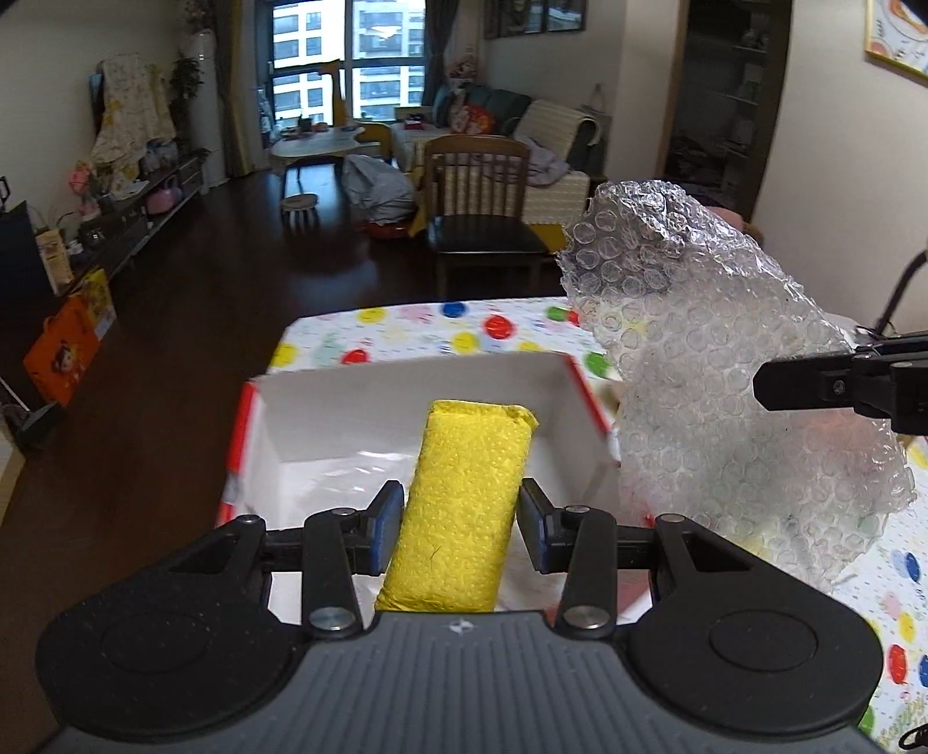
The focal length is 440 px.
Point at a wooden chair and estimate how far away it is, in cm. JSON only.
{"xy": [482, 198], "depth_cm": 176.1}
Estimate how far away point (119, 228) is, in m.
2.03
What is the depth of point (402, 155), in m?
3.08
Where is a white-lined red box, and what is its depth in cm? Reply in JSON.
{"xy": [406, 383], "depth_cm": 37.2}
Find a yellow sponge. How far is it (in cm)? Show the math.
Position in the image: (464, 499)
Endpoints: (407, 498), (514, 523)
Span in the image = √((514 - 407)² + (523 - 498)²) = 110 px
Real span ≈ 3.6 cm
Depth = focal length · real span / span in the image = 440 · 3.6 / 110 = 14.4 cm
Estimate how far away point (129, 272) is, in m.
2.26
